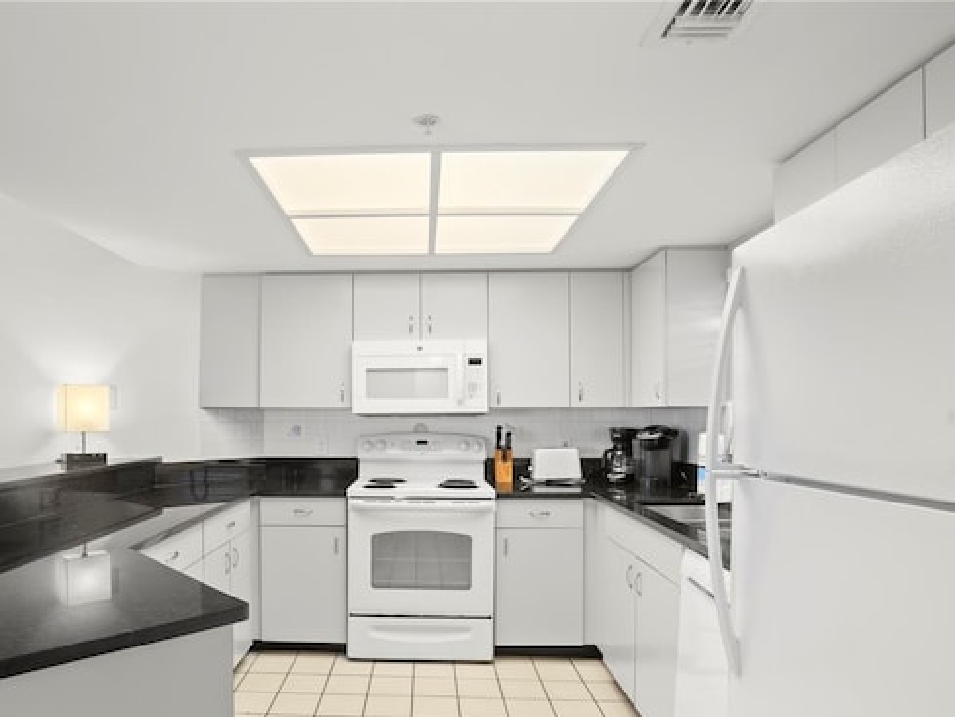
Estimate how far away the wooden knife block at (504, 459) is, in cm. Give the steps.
Edge pixels: (504, 425), (503, 493)
Physical size: about 40.2 cm
Apparent size = sqrt((504 - 503)^2 + (493 - 425)^2) = 68 px
Focal length: about 630 px
Distance from the camera = focal length * physical size / apparent size = 630 * 40.2 / 68 = 372.4 cm
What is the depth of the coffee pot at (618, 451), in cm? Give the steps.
Edge pixels: (622, 426), (616, 484)
Physical size: about 34.5 cm
Apparent size = sqrt((622 - 616)^2 + (484 - 426)^2) = 58 px
Distance from the camera = focal length * physical size / apparent size = 630 * 34.5 / 58 = 374.7 cm
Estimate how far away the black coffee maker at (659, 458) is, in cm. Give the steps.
Edge pixels: (656, 425), (656, 491)
Physical size: about 37.4 cm
Apparent size = 491 - 425 = 66 px
Distance from the camera = focal length * physical size / apparent size = 630 * 37.4 / 66 = 357.0 cm
